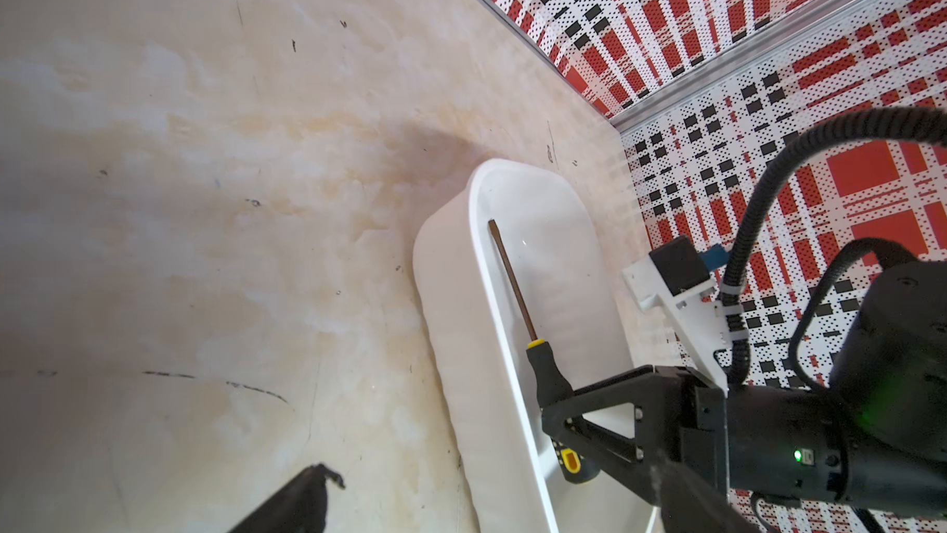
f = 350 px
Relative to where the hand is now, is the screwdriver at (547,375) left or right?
right

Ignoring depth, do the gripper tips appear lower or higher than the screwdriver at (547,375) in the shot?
lower

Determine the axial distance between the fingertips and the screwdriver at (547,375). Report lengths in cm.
approx. 13.3 centimeters

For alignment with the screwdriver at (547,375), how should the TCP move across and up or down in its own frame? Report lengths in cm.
right 4.2 centimeters, then down 7.5 centimeters

